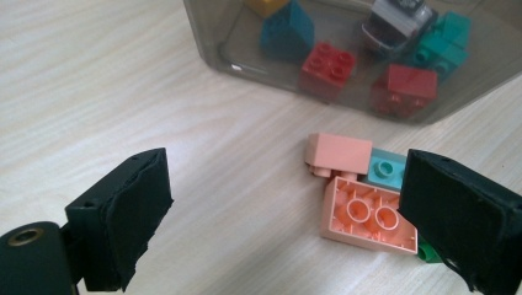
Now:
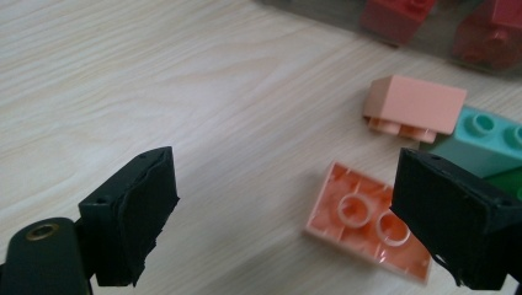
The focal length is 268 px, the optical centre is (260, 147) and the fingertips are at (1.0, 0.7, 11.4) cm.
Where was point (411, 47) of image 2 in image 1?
[339, 103]
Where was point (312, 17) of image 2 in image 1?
[258, 81]
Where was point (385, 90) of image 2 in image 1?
[316, 144]
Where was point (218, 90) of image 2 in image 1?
[184, 148]
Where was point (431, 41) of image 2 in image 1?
[353, 97]
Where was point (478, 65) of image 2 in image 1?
[388, 116]
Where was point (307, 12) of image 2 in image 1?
[254, 77]
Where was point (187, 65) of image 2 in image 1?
[157, 128]
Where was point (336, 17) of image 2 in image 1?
[278, 80]
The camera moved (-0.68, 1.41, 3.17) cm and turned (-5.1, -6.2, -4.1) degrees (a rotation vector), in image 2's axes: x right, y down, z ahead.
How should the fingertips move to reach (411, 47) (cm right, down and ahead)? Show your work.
Match in image 1: (339, 103)
Lens distortion: small
Without the rotation = (339, 103) rotated by (5.1, 6.2, 4.1) degrees = (378, 83)
Parallax in y = 83 − 47 = 36 px
Pixels from centre = 83 − 147 = -64 px
Depth = (focal length × move down − pixels from centre × move ahead) / parallax = (268 × 1.41 − (-64) × 3.17) / 36 = (377.88 − (-202.88)) / 36 = 580.76 / 36 = 16.1 cm
Right of the camera ≈ 9.2 cm
Down from the camera ≈ -6.1 cm
Offset = (right, down, depth) − fingertips = (9.2, -6.1, 16.1) − (1.0, 0.7, 11.4) = (8.2, -6.8, 4.7) cm
Between the fingers? no
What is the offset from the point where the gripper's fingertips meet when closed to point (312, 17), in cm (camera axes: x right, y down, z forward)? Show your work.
Match in image 1: (258, 81)
Lens distortion: small
Without the rotation = (258, 81) rotated by (5.1, 6.2, 4.1) degrees = (293, 56)
Parallax in y = 56 − 17 = 39 px
Pixels from centre = 56 − 147 = -91 px
Depth = (focal length × move down − pixels from centre × move ahead) / parallax = (268 × 1.41 − (-91) × 3.17) / 39 = (377.88 − (-288.47)) / 39 = 666.35 / 39 = 17.1 cm
Right of the camera = (x − centre x) × depth / focal length = (312 − 260) × 17.1 / 268 = 3.3 cm
Down from the camera = (y − centre y) × depth / focal length = (17 − 147) × 17.1 / 268 = -8.3 cm
Offset = (right, down, depth) − fingertips = (3.3, -8.3, 17.1) − (1.0, 0.7, 11.4) = (2.3, -9.0, 5.7) cm
Between the fingers? no
